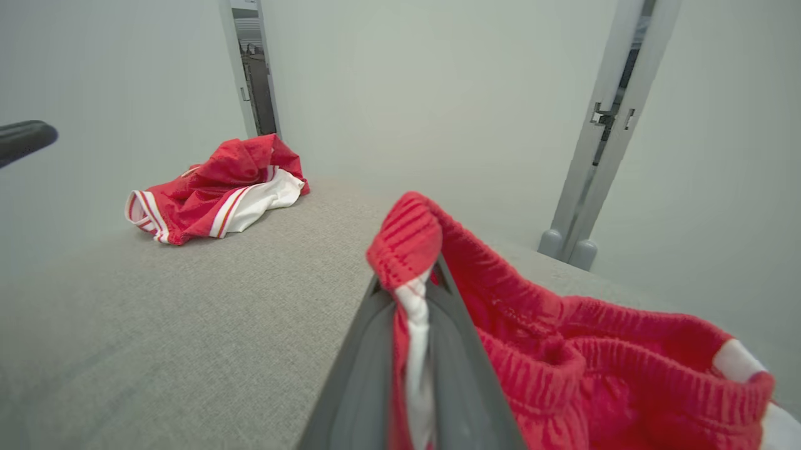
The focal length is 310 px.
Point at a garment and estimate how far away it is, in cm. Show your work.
Position in the image: (248, 182)
Opposite edges: (148, 232), (295, 153)
Size in pixels = √((295 - 148)² + (232 - 153)²) = 167 px
Actual size ≈ 21.6 cm
Depth = focal length × actual size / size in pixels = 310 × 21.6 / 167 = 40.1 cm
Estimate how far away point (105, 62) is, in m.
0.597
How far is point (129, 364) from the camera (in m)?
0.229
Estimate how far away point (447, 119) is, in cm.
70.5
